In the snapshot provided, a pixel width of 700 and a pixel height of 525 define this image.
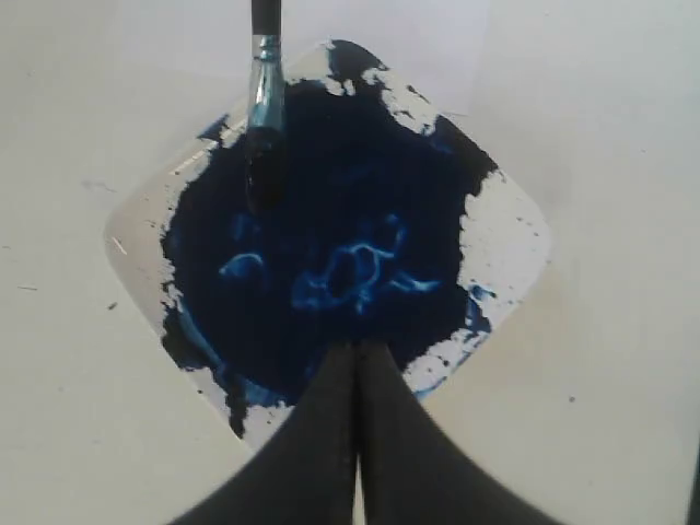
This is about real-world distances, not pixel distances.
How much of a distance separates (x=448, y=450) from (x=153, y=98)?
1.329 feet

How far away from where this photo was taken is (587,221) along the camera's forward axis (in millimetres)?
363

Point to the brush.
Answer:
(265, 104)

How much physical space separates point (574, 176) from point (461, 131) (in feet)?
0.27

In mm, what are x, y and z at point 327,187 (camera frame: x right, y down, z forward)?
(-15, -36, 379)

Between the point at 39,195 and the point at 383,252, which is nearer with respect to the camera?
the point at 383,252

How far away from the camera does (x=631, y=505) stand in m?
0.32

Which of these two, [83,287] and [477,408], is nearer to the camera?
[477,408]

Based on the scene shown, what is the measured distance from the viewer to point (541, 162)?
0.38m

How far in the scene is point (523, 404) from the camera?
336 millimetres

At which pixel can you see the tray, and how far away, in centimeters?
(514,242), 34.8 centimeters

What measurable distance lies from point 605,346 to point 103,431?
0.33 metres

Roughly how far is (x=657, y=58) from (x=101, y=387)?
449mm

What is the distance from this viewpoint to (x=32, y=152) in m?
0.41

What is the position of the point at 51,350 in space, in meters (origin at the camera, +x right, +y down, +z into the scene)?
(-0.203, 0.076, 0.372)

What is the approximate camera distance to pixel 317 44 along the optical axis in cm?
40.7

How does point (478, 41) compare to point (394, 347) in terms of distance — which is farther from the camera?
point (478, 41)

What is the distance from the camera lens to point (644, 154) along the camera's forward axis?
37.1 cm

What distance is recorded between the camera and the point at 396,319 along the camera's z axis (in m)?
0.35
